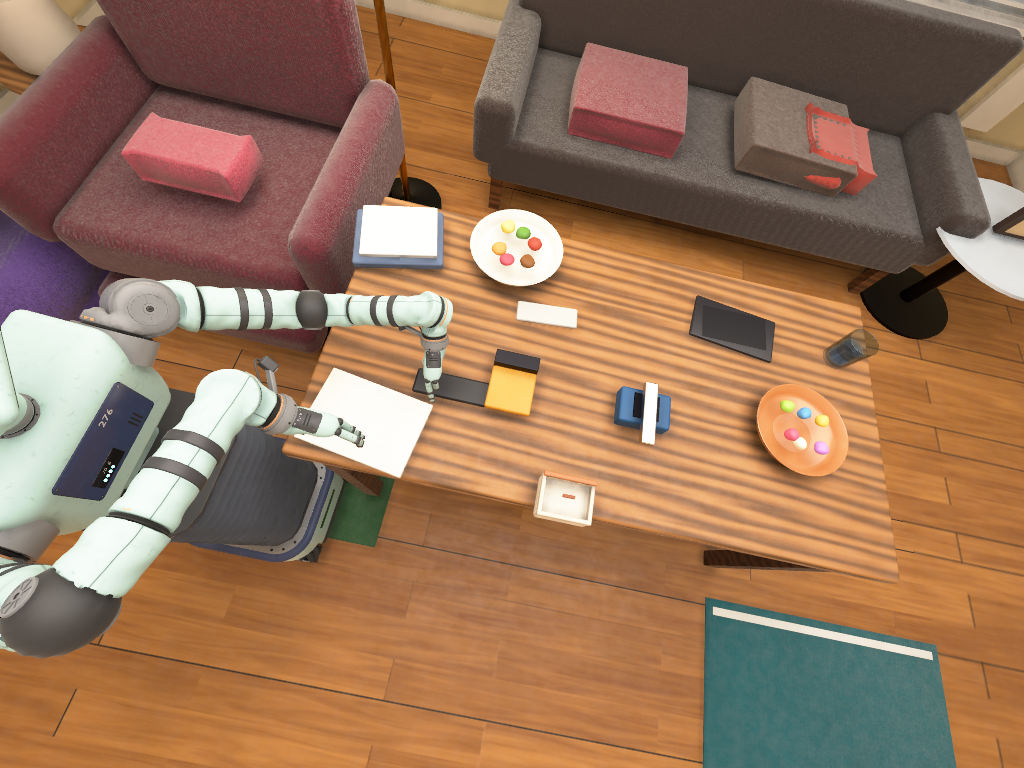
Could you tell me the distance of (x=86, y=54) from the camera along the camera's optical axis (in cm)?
158.0

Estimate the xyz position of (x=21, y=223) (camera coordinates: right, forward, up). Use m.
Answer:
(-1.725, 1.527, 0.564)

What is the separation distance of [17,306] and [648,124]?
2.619 meters

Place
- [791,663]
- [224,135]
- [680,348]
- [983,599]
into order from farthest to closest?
[983,599]
[791,663]
[224,135]
[680,348]

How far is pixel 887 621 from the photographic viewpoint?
1.828 meters

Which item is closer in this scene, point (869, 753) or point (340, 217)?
point (340, 217)

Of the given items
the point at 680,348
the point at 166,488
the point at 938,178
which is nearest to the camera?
the point at 166,488

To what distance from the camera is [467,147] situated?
2563 millimetres

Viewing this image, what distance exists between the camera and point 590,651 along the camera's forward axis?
1.662 metres

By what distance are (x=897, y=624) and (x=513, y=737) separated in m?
1.661

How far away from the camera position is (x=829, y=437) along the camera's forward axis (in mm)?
1218

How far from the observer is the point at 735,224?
2.146 metres

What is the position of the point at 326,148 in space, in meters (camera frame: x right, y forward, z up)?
(-0.775, 1.815, 0.984)

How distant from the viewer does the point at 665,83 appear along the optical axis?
2038mm

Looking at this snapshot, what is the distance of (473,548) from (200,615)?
0.999 metres

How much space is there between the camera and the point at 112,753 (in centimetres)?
140.1

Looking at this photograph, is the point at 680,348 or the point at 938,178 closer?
the point at 680,348

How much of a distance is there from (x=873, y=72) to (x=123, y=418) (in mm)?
3135

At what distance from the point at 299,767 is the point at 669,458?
1.579 m

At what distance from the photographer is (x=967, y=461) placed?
2.158 meters

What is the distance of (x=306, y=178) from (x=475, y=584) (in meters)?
1.751

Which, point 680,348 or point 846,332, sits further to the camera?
point 846,332

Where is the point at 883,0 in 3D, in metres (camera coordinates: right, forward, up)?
(1.605, 1.877, 1.657)
